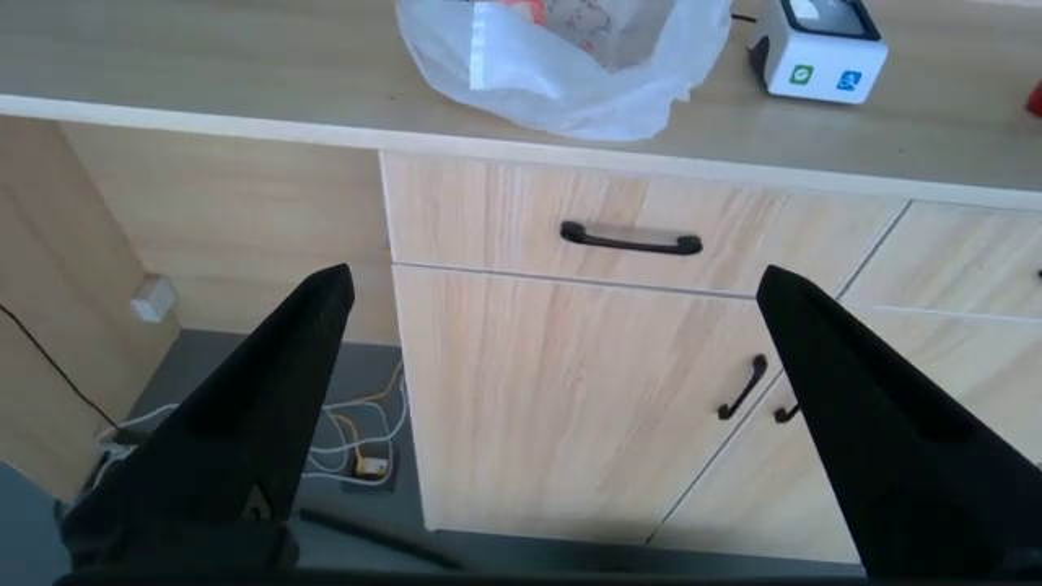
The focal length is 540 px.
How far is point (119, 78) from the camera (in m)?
0.453
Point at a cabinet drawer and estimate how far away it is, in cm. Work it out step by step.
Pixel: (573, 376)
Edge pixels: (410, 396), (737, 422)
Size in pixels = sqrt((737 - 410)**2 + (422 - 396)**2) = 328 px
True size ~ 44.3 cm
Distance = focal length * true size / size in pixels = 540 * 44.3 / 328 = 72.9 cm
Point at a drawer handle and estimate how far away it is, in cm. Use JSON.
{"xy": [573, 230], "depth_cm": 48.4}
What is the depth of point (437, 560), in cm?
109.5
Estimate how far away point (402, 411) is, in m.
1.279
